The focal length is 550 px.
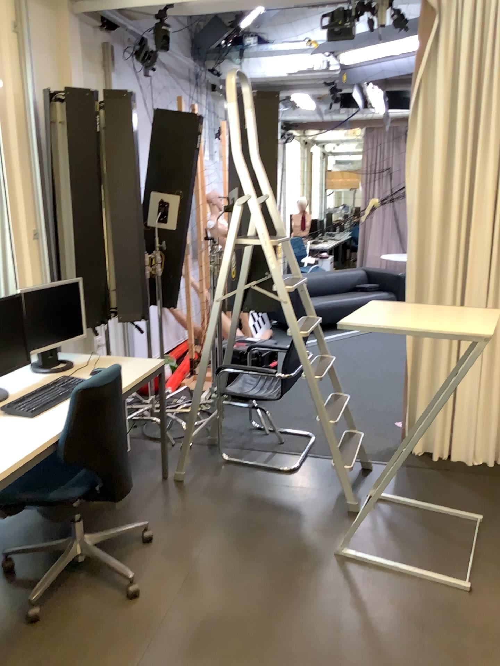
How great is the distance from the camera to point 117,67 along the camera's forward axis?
4195 mm

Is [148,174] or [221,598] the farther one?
[148,174]

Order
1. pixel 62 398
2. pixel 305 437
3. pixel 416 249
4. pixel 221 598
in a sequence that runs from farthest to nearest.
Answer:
pixel 305 437
pixel 416 249
pixel 62 398
pixel 221 598

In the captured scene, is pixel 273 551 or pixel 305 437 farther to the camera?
pixel 305 437

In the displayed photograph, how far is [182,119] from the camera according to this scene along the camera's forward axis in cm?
369

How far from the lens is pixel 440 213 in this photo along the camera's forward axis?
124 inches

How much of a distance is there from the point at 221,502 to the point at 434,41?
9.04 feet

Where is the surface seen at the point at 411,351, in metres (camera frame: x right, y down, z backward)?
(1.02, 0.16, -3.47)

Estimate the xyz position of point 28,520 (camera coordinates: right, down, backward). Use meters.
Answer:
(-1.06, 0.94, -2.66)

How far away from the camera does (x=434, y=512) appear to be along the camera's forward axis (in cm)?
283

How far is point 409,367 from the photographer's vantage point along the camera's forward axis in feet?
11.4

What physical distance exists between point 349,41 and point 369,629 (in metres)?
3.25

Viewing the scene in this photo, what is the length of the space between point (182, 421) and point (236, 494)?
0.75 m

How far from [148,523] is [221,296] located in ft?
4.06

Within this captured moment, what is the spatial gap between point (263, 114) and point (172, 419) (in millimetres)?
2064

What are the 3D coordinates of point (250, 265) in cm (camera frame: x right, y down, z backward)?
(1, -36, -334)

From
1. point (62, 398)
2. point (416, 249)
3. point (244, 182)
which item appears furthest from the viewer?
point (416, 249)

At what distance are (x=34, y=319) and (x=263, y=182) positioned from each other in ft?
4.58

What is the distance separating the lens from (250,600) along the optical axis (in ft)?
7.41

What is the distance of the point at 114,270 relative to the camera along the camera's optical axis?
3.23 meters

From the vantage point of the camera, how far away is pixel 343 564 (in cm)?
247

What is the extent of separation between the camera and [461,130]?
9.97ft

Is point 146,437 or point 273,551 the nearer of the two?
point 273,551
